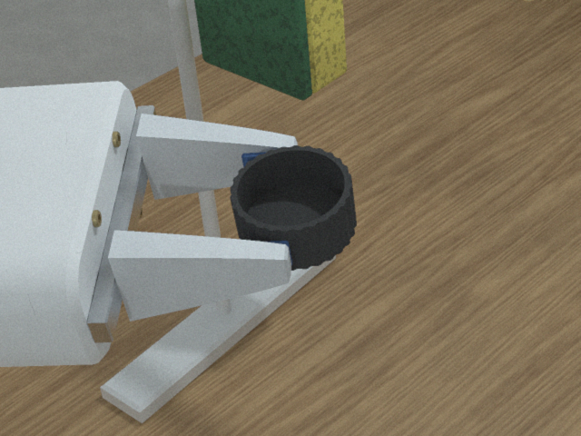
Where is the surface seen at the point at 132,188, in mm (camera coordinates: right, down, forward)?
(-48, -9, 351)

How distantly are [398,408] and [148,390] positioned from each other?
12.9 cm

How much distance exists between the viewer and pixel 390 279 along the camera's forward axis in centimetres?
66.2

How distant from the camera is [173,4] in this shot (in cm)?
51.4

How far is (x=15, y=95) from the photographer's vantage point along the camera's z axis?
0.36m

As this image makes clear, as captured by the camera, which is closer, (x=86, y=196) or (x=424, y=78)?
(x=86, y=196)

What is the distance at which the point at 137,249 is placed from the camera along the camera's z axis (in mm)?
320

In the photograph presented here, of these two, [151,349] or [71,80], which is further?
[71,80]

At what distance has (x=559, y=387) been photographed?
0.59m

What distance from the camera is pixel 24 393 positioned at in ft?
2.01

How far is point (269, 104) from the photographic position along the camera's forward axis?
0.82 metres

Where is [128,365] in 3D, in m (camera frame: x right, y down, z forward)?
(-0.086, 0.078, 0.606)

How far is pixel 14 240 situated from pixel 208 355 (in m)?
0.30

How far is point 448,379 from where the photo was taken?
59.7 centimetres

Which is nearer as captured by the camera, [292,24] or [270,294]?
[292,24]

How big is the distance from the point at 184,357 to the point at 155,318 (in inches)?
2.02

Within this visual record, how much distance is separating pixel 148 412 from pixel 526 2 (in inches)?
19.56
